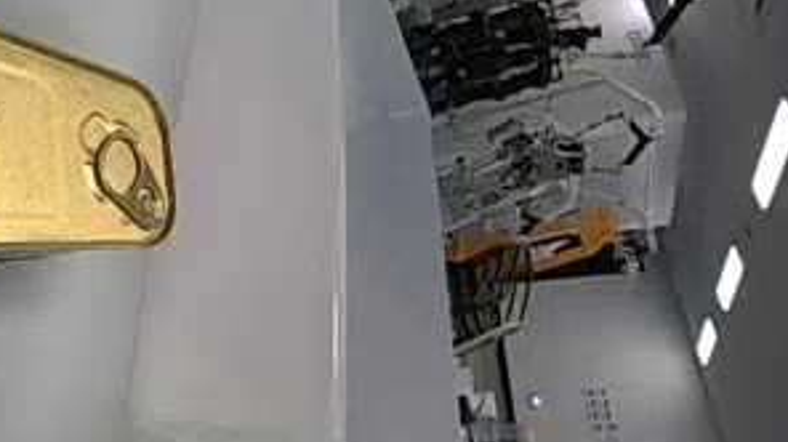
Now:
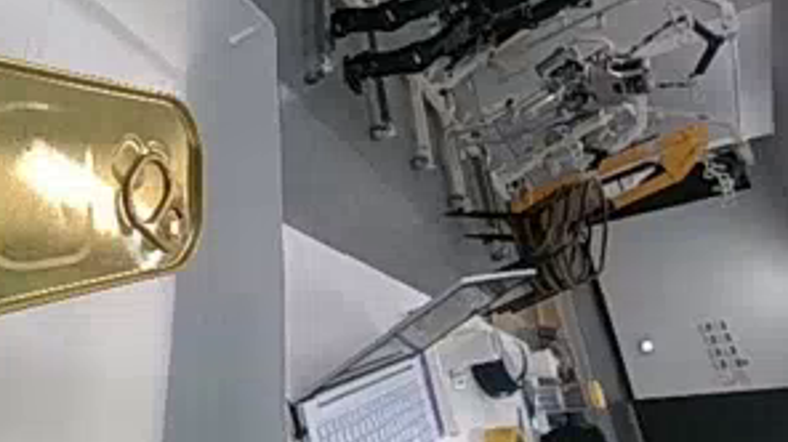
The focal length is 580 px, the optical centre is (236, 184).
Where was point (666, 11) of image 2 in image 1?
[608, 106]
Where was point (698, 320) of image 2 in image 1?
[583, 385]
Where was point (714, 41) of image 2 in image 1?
[644, 139]
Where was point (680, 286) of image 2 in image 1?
[575, 350]
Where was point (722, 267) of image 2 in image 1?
[613, 338]
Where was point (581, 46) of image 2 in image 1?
[529, 121]
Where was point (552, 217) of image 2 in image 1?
[486, 271]
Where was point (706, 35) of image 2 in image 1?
[638, 133]
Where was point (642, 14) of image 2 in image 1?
[587, 104]
